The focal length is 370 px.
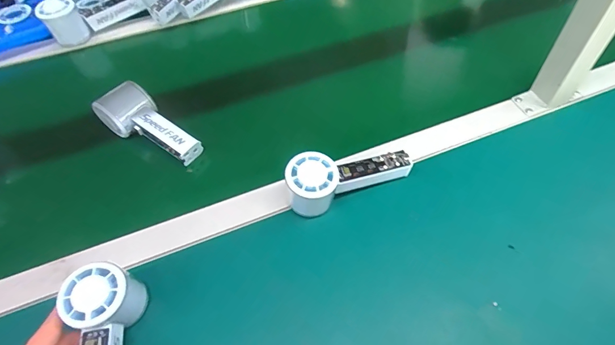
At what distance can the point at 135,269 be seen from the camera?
1.379 ft

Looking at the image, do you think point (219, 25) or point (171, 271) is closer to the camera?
point (171, 271)

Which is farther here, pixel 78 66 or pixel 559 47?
pixel 78 66

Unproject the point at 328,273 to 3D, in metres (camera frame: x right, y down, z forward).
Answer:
(0.026, 0.119, 0.433)

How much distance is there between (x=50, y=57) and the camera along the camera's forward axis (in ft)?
2.198

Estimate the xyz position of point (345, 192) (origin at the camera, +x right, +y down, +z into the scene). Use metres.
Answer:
(0.047, 0.025, 0.441)

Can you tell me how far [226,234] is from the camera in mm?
441

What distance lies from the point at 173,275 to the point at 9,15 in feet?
2.031

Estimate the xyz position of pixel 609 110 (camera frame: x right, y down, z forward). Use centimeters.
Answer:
(42.8, -8.8, 48.7)

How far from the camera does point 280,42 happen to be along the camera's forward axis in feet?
2.775

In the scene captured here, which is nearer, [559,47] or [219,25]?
[559,47]

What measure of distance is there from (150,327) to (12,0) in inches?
27.00

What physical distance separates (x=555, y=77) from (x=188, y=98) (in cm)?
52.8

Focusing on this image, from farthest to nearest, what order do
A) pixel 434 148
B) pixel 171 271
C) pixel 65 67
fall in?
pixel 65 67
pixel 434 148
pixel 171 271

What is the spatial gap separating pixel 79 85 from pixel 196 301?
22.08 inches

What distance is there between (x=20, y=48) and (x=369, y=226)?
647mm

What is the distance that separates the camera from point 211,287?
42.0cm

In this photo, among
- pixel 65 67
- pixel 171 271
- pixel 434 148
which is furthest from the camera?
pixel 65 67

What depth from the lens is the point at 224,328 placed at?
16.14 inches

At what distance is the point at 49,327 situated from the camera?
0.338 meters

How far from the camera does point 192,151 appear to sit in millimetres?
499

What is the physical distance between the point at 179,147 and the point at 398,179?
282mm

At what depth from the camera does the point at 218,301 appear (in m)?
0.419
